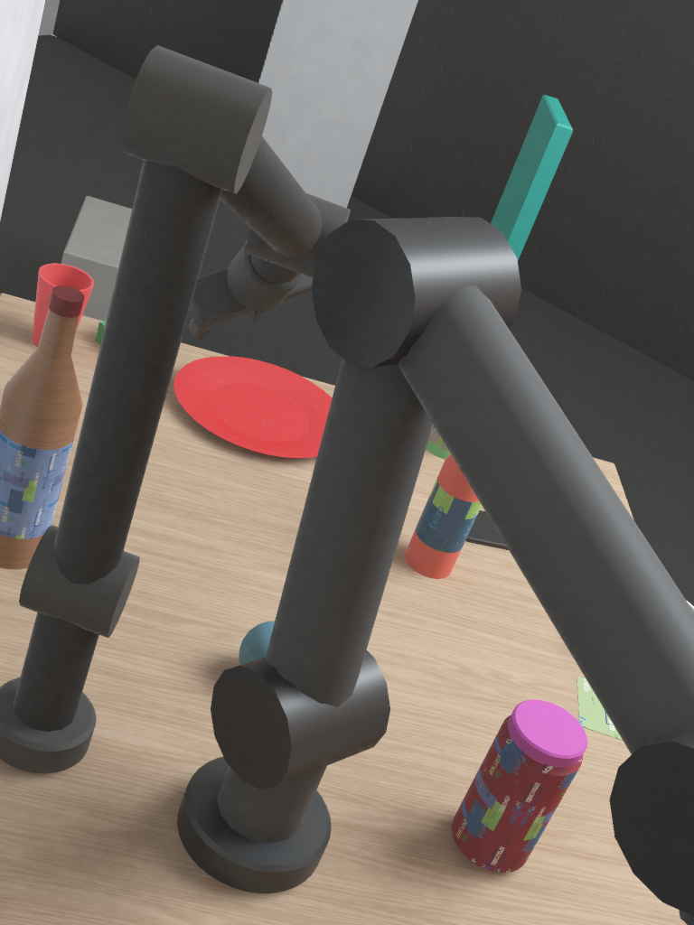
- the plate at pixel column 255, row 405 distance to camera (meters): 1.8
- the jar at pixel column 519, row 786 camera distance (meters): 1.2
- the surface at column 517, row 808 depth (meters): 1.2
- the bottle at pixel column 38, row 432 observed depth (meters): 1.3
